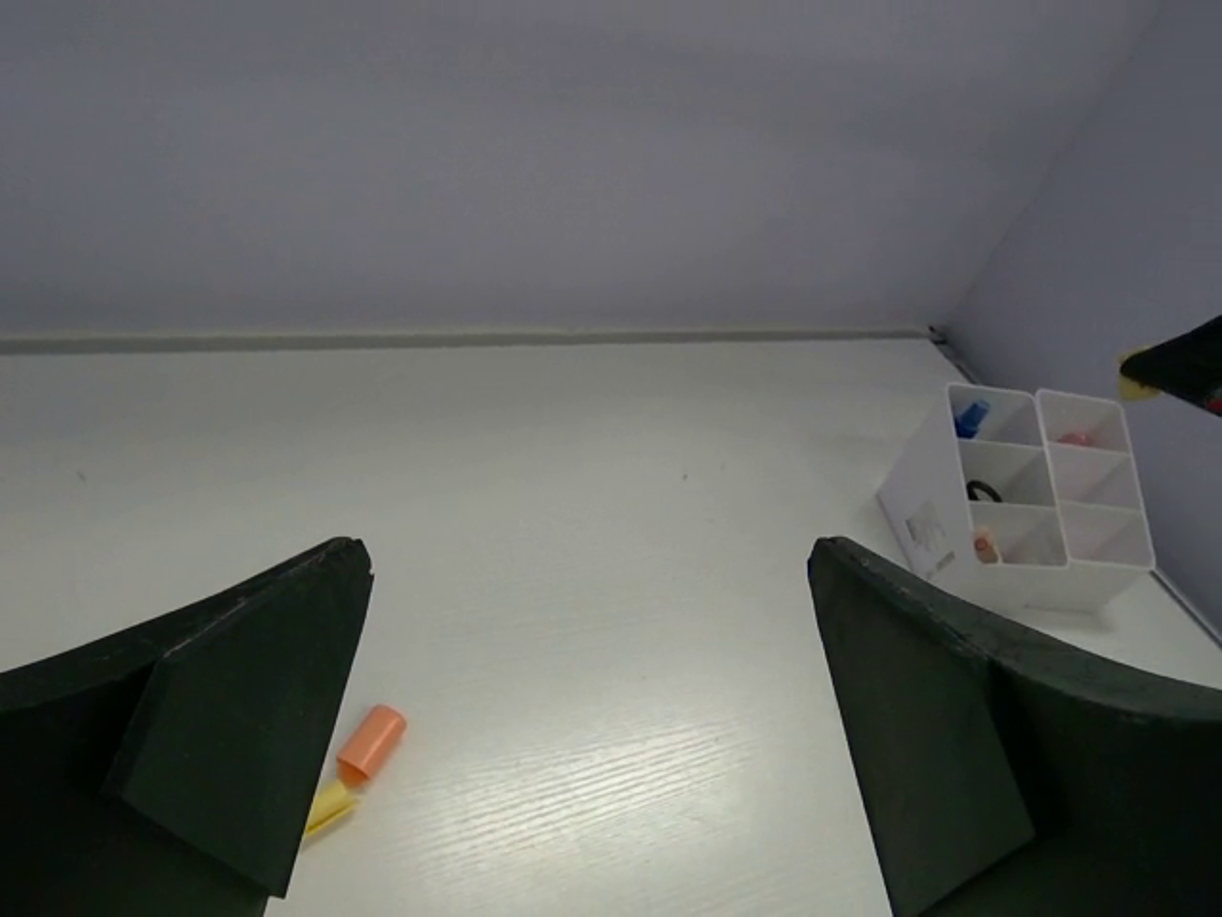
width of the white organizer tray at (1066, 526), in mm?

around 225 millimeters

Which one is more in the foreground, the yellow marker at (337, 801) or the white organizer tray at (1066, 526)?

the yellow marker

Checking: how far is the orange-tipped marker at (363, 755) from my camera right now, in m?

around 0.420 meters

